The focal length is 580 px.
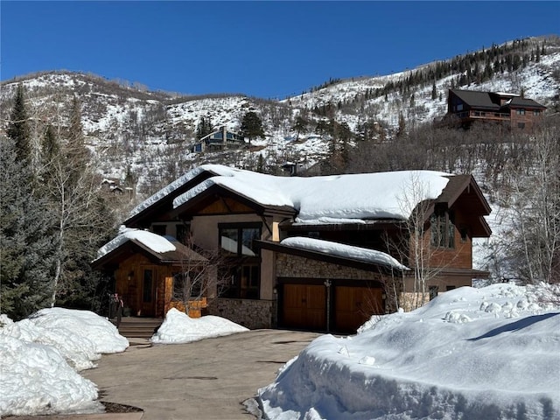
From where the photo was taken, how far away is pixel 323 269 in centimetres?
2281

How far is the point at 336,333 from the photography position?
21.5 meters

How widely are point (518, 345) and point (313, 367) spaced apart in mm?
3225

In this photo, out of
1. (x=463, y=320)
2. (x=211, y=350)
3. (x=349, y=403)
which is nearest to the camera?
(x=349, y=403)

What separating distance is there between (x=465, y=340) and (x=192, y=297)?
19011mm

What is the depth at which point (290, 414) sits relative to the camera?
8.55m

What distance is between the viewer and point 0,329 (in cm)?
1176

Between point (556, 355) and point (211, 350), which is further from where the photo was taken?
point (211, 350)

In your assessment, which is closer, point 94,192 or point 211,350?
point 211,350

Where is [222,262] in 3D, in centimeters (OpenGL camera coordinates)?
(-253, -233, -2572)

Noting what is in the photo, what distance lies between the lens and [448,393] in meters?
5.68

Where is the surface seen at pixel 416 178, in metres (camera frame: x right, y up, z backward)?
(5.46, 1.28, -23.42)

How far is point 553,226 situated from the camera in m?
30.0

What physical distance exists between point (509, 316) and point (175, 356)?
1092 centimetres

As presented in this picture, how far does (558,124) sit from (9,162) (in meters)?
56.2

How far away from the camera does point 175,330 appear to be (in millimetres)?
20828

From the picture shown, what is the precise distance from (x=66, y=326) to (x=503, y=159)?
4670 centimetres

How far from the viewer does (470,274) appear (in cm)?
2472

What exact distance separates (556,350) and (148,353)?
13.5m

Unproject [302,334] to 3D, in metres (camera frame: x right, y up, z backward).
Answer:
(0.82, -4.57, -21.38)

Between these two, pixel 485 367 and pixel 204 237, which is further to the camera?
pixel 204 237

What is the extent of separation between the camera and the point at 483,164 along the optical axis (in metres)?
56.9

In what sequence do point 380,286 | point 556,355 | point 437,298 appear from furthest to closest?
point 380,286 > point 437,298 > point 556,355
